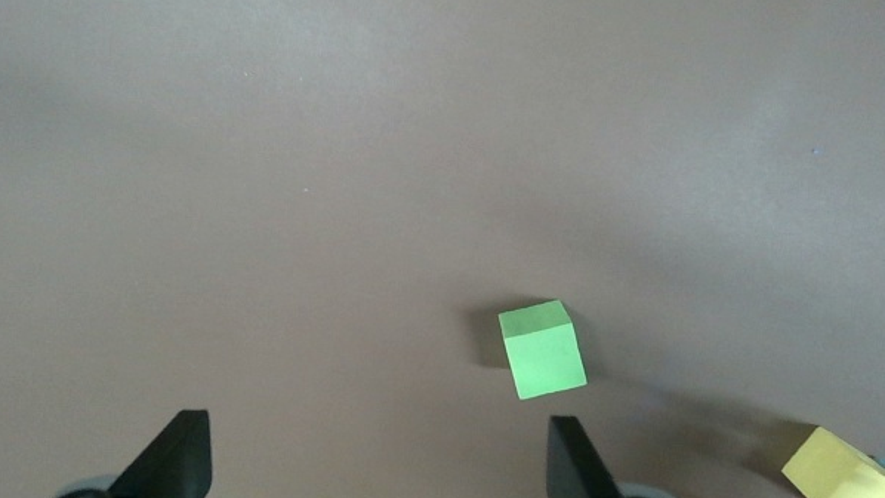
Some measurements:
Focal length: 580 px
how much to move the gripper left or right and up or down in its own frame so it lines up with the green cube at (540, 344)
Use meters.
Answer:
You'd move 0.118 m to the right and 0.067 m down.
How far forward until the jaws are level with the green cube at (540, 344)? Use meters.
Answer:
About 0.327 m, forward only.
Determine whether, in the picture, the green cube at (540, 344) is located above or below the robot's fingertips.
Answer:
In the picture, the green cube at (540, 344) is above the robot's fingertips.
